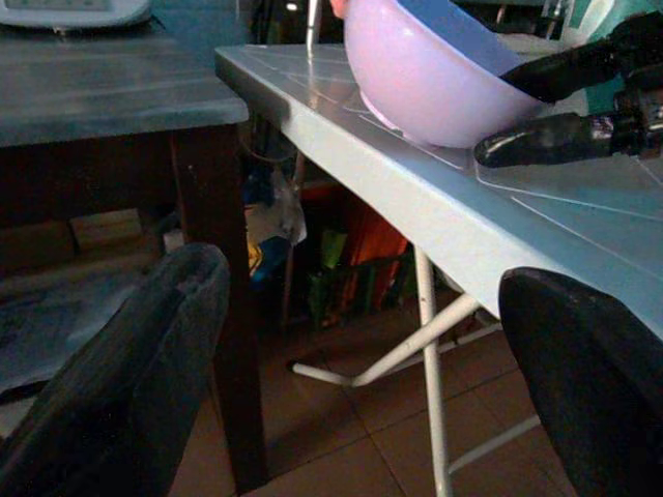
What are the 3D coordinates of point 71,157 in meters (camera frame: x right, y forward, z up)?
(-0.214, 0.333, 0.075)

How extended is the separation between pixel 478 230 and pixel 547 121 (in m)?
0.06

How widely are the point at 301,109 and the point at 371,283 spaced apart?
733 mm

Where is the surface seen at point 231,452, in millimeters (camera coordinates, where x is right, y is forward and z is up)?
(-166, 659, -324)

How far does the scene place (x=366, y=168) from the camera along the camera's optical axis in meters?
0.30

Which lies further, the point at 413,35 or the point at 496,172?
the point at 496,172

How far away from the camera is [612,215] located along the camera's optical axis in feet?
0.69

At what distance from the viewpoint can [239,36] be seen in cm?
96.7

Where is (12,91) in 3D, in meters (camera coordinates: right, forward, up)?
(-0.276, 0.352, 0.137)

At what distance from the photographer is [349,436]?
2.943 feet

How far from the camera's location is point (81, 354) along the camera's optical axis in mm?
61

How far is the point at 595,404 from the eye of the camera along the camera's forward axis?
0.07m

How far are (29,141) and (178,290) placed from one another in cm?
31.2

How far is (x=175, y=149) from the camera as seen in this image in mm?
367

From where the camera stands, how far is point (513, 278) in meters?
0.10

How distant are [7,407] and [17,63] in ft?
1.85

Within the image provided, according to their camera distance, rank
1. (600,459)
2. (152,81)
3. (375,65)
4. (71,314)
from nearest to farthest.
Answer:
(600,459) < (375,65) < (152,81) < (71,314)

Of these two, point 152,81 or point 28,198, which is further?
point 152,81

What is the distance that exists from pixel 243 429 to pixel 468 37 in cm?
59.8

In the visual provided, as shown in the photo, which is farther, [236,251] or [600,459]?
[236,251]

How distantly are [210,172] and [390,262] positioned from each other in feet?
2.33

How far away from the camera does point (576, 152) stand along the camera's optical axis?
0.20 meters

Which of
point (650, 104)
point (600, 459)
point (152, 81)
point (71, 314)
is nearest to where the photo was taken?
point (600, 459)
